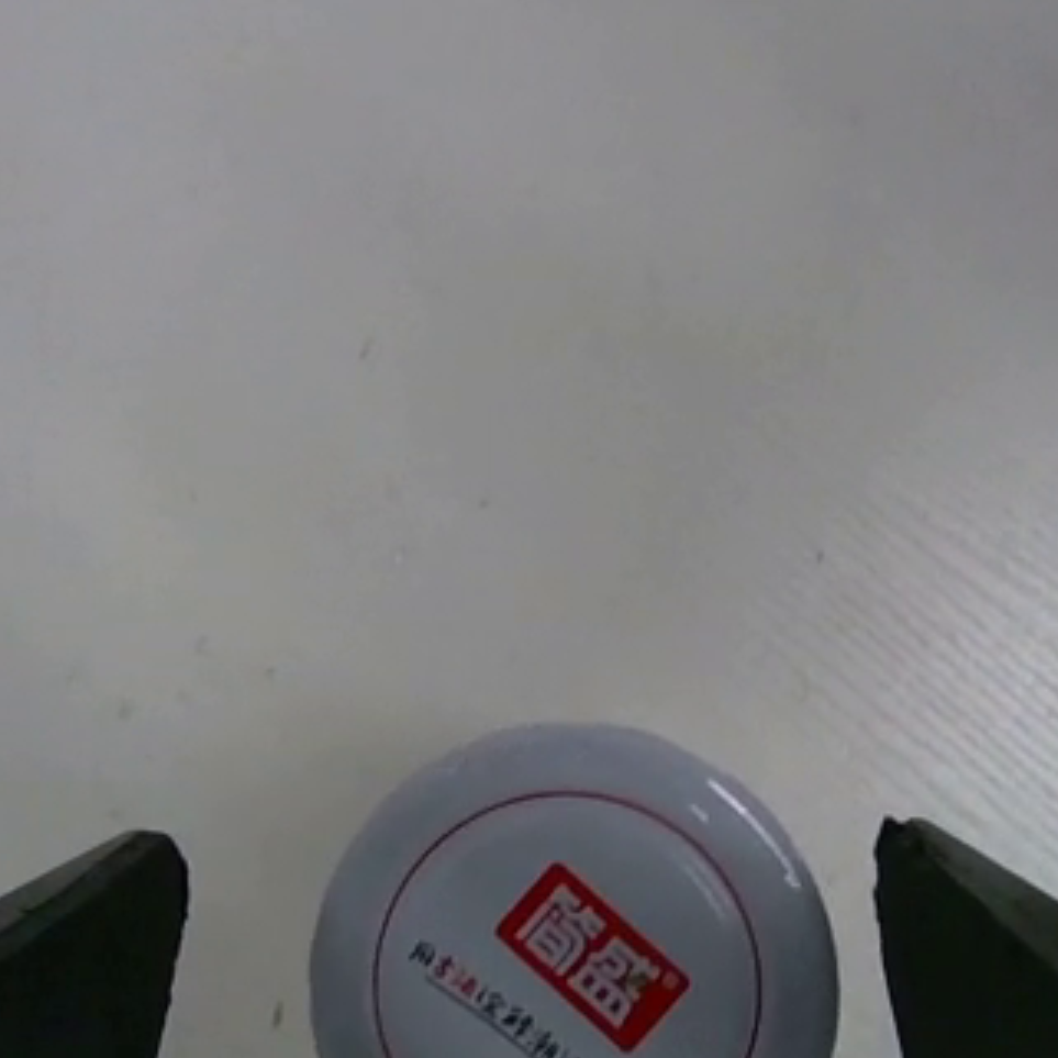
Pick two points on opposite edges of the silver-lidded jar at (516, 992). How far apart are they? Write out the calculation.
Real size ≈ 6.0 cm
Edge pixels: (311, 992), (835, 992)
Size in the image = 835 - 311 = 524 px
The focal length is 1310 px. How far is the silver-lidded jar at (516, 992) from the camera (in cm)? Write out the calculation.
Distance = focal length · real size / size in the image = 1310 · 6.0 / 524 = 15.0 cm
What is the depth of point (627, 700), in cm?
24.5
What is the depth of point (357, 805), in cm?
24.7
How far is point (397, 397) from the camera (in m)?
0.25
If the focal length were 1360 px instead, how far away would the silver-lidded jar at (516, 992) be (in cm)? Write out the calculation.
Distance = focal length · real size / size in the image = 1360 · 6.0 / 524 = 15.6 cm
